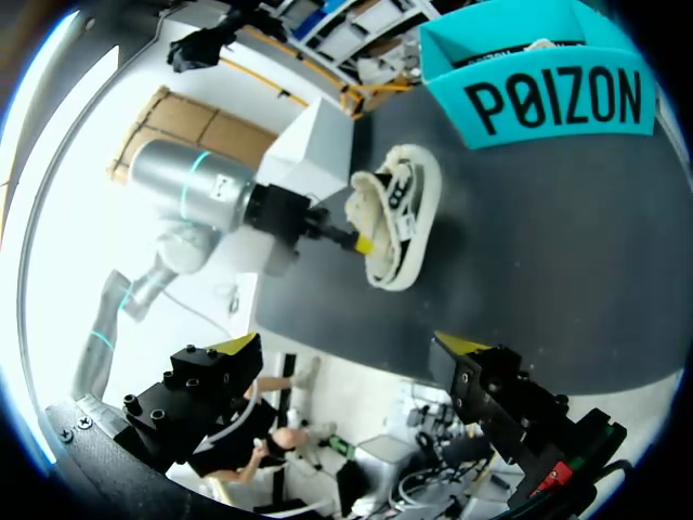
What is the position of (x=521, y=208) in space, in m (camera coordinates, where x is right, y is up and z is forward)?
(0.241, 0.065, 0.242)

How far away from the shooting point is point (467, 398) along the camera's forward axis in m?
0.063

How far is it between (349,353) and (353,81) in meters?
2.595

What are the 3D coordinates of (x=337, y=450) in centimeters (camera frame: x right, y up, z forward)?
(-5.8, -130.8, 113.8)

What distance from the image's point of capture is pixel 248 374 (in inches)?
3.54

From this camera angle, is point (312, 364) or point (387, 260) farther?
point (312, 364)

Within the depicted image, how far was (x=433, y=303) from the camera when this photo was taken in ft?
1.021

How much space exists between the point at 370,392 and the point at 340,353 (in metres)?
0.955

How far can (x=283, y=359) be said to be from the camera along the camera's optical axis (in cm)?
164.7

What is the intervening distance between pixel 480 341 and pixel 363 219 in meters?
0.253

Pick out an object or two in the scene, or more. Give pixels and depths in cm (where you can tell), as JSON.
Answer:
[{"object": "shoe", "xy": [406, 217], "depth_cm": 32.4}, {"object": "shoebox", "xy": [552, 103]}]

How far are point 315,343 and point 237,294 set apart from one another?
3.817 feet

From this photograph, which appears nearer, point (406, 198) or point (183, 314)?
point (406, 198)

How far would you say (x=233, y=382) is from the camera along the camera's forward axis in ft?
0.249

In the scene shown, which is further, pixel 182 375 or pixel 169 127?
pixel 169 127

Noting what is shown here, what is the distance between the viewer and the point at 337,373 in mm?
1388

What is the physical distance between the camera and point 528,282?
215 millimetres

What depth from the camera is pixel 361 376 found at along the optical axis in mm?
1236
